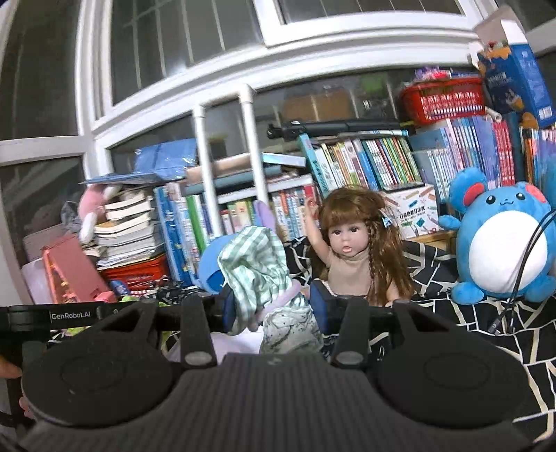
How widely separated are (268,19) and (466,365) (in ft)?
2.51

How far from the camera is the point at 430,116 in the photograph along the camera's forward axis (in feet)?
1.51

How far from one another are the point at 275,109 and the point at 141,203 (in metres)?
0.47

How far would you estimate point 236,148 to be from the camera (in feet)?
2.44

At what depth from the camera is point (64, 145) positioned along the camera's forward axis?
2.053ft

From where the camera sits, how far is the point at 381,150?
50.4 cm

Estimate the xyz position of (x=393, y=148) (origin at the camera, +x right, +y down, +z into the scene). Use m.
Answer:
(0.254, -0.154, 0.497)

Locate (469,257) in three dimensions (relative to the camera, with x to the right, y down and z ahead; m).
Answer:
(0.309, 0.057, 0.321)

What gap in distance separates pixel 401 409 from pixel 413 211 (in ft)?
1.61

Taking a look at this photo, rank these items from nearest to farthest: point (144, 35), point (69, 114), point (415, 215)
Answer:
point (415, 215) → point (69, 114) → point (144, 35)

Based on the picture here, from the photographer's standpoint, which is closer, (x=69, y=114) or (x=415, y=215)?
(x=415, y=215)

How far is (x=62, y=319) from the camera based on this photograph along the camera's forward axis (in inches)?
5.40

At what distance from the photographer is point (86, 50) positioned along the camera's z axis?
65.1cm

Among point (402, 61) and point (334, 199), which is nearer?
point (334, 199)

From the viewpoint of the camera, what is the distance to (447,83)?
41.2 centimetres

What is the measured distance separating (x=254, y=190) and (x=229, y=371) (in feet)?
1.55

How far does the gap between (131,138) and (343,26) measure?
74.0cm

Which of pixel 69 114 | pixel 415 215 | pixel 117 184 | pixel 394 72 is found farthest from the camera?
pixel 69 114

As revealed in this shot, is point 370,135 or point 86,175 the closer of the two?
point 370,135

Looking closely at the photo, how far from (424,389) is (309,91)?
78.9cm

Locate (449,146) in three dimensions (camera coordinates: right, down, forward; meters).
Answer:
(0.358, -0.154, 0.427)

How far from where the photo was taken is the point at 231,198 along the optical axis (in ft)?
1.73

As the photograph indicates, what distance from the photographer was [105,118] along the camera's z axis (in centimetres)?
71.1
